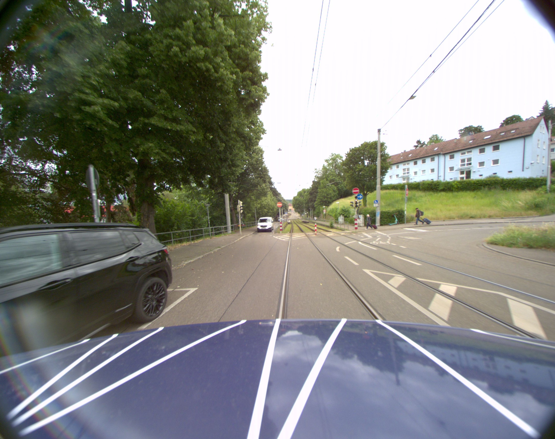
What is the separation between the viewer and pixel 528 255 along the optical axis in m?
7.04

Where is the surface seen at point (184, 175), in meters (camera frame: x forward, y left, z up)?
(10.85, 5.24, 2.59)

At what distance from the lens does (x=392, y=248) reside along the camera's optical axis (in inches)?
389

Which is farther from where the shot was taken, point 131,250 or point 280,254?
point 280,254

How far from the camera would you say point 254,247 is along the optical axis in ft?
39.2

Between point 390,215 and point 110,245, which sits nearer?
point 110,245

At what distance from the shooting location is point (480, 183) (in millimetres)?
31111

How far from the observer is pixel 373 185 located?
3655 centimetres

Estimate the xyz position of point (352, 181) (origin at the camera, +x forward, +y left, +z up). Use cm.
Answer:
(3949, -1506, 808)

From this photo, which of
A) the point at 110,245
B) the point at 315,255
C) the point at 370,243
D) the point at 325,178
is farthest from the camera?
the point at 325,178

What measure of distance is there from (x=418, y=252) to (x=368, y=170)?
2994cm

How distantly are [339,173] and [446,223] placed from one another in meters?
54.5

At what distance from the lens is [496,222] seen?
1699 centimetres

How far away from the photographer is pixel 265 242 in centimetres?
1461

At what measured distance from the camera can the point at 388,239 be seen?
1276 cm

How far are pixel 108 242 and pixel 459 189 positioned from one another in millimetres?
46030

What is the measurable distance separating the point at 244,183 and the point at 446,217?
22.7 meters

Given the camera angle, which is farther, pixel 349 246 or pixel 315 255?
pixel 349 246

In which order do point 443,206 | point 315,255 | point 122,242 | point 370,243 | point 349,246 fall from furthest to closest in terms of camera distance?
point 443,206 → point 370,243 → point 349,246 → point 315,255 → point 122,242

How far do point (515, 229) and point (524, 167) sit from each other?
42.0 m

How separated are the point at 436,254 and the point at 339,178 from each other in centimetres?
6369

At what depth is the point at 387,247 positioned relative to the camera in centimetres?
1008

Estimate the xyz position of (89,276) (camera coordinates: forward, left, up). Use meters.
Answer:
(2.35, 2.28, -0.66)
